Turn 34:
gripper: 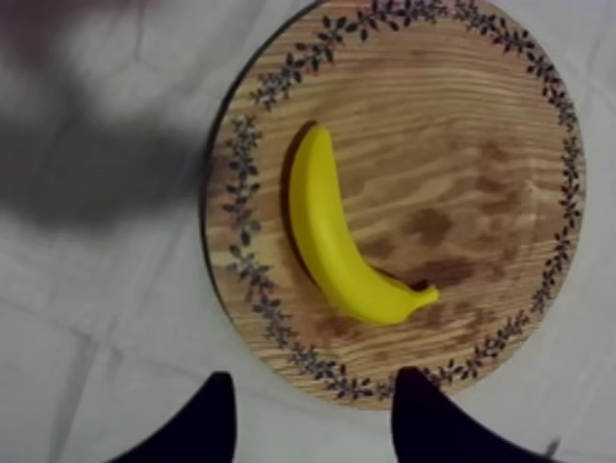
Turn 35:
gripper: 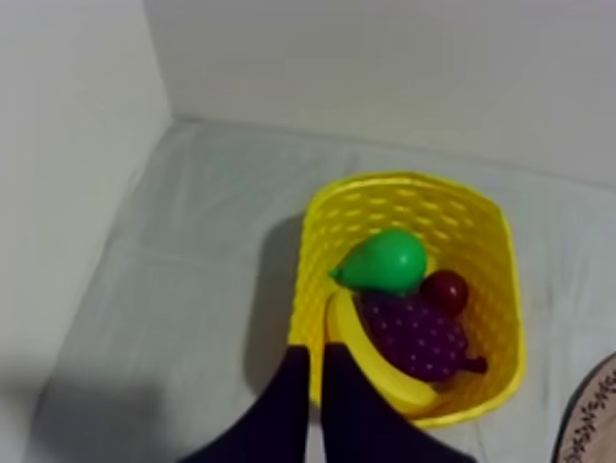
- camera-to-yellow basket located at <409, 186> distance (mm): 466
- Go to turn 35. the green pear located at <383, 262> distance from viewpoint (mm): 468
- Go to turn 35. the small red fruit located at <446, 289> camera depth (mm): 453
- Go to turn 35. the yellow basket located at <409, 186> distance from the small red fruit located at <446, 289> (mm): 109
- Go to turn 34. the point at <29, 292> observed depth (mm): 283
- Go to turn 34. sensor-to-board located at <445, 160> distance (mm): 341
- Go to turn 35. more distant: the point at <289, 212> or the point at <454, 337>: point at <289, 212>
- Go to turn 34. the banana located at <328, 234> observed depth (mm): 302
